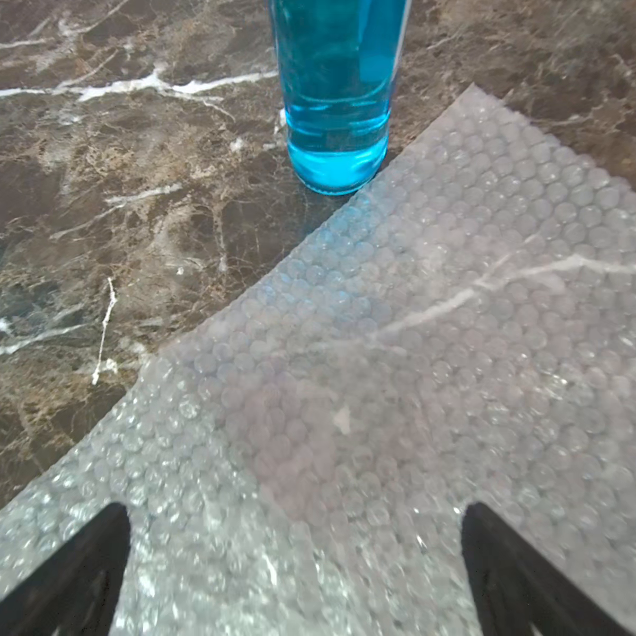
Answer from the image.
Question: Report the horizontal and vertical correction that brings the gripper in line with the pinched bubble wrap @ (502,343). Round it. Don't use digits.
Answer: Right ten centimetres and up zero centimetres.

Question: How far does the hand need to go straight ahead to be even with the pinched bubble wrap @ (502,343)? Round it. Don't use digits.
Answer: Nine centimetres.

